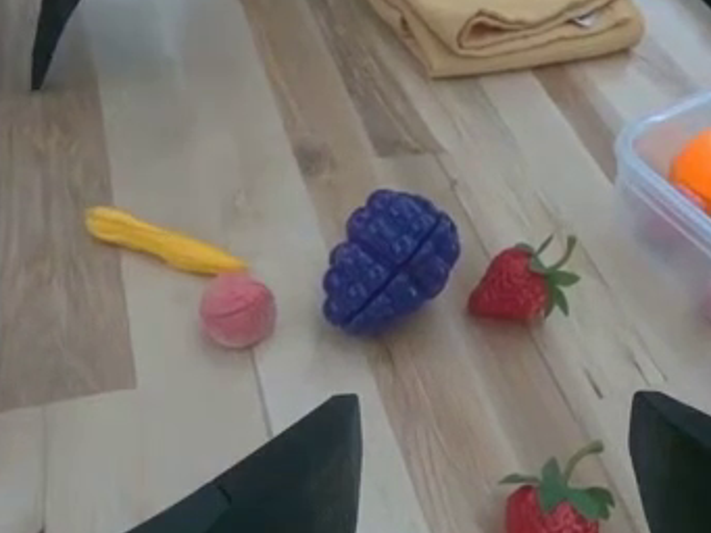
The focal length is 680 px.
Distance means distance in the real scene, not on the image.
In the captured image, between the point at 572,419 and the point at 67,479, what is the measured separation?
190 millimetres

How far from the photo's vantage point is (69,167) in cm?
33.1

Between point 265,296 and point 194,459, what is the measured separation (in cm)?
6.6

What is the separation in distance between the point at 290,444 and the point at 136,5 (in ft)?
1.331

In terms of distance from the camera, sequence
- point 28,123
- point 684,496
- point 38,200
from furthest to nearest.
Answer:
point 28,123 > point 38,200 > point 684,496

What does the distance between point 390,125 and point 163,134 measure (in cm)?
12.0

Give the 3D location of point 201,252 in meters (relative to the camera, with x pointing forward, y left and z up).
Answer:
(0.297, 0.064, 0.005)

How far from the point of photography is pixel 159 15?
0.425m

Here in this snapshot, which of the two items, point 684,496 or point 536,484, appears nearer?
point 684,496

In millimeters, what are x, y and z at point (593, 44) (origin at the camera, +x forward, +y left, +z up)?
(461, -165, 153)

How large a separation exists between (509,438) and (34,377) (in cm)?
17.9

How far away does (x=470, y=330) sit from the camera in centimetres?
29.8

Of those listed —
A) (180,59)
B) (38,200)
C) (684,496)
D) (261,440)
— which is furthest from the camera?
(180,59)

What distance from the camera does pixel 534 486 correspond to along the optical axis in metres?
0.225

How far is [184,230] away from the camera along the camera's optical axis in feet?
1.033

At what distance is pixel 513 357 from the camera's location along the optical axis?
0.954 feet

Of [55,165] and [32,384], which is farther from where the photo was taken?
[55,165]

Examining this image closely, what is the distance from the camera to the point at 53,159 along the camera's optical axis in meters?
0.333

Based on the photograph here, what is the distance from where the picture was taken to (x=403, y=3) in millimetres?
427

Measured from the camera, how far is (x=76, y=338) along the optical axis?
27.1 centimetres

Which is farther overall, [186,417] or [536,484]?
[186,417]

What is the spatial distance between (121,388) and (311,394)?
69 millimetres

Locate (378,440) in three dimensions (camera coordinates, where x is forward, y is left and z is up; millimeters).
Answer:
(257, -9, -66)
